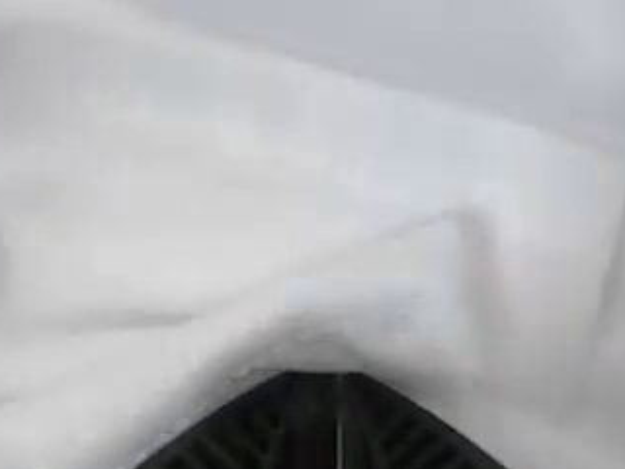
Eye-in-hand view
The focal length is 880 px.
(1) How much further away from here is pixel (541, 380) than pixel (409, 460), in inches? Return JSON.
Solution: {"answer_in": 0.9}
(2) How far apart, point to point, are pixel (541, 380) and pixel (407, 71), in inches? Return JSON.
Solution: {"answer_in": 2.0}
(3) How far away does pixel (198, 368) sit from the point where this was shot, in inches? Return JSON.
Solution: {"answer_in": 5.2}
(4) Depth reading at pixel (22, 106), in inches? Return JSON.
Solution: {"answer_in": 5.2}
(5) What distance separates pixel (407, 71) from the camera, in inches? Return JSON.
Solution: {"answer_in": 5.1}
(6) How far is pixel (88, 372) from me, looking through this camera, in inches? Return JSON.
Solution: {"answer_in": 5.3}
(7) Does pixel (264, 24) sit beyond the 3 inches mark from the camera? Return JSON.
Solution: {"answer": true}
